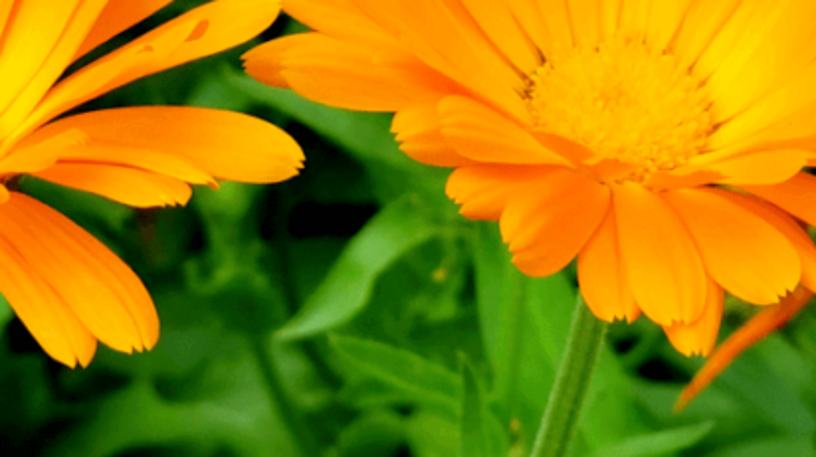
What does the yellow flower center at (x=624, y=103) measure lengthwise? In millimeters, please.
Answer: 15 mm
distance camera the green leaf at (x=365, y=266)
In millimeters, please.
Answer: 281 mm
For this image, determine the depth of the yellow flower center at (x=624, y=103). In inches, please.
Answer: 8.3 in
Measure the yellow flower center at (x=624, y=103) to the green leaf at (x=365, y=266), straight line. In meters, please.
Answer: 0.075 m
